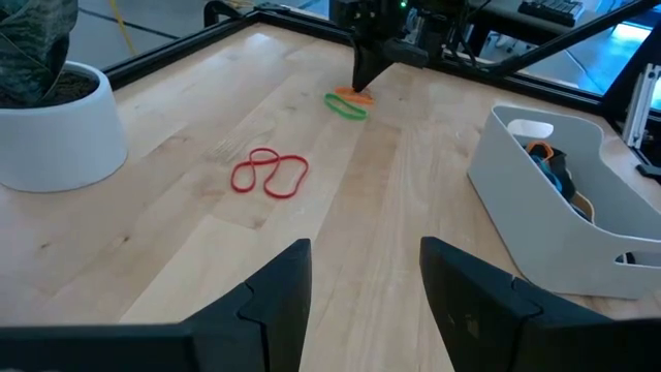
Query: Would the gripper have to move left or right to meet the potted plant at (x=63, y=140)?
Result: left
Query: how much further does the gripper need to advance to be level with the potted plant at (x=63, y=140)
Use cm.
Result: 15.0
